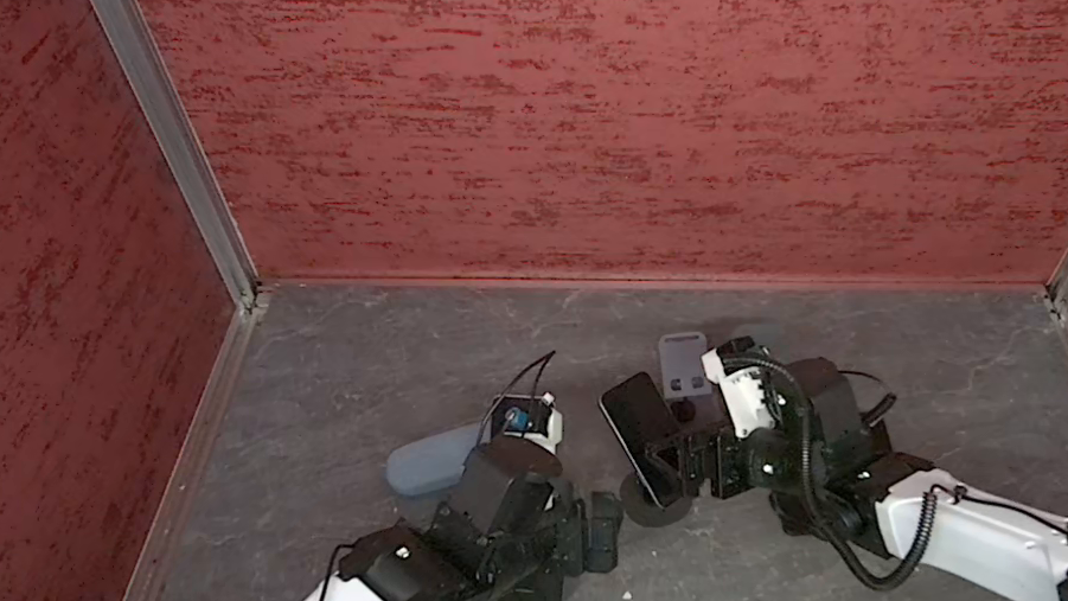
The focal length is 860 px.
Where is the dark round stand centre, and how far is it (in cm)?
(637, 499), 97.8 cm
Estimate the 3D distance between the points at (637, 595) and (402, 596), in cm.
43.2
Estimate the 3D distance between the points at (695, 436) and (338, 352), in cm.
57.4
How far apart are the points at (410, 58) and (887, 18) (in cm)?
53.7
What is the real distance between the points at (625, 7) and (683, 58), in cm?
9.0
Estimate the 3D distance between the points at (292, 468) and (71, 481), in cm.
23.0
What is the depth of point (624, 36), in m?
0.957
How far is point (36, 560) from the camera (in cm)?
83.1
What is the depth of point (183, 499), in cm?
105.2
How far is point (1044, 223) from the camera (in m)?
1.184
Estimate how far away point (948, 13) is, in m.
0.943
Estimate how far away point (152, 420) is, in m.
1.036
